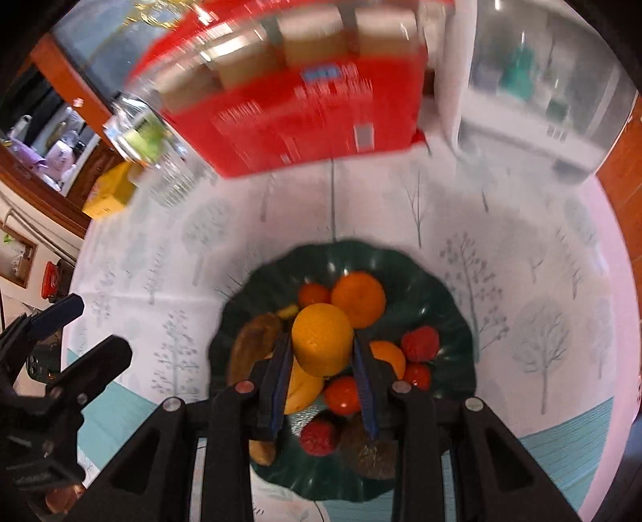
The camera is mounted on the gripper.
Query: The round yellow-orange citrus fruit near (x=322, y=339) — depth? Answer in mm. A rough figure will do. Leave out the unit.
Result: 106
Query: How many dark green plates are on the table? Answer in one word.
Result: One
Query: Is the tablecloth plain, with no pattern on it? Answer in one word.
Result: No
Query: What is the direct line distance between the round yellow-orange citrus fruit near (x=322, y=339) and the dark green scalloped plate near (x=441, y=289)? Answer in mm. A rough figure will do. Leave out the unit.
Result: 131
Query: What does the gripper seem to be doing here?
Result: It seems to be picking up or placing a round orange fruit on a green plate of fruit.
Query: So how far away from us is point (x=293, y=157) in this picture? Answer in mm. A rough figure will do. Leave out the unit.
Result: 278
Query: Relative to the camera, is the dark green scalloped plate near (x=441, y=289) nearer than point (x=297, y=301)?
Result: Yes.
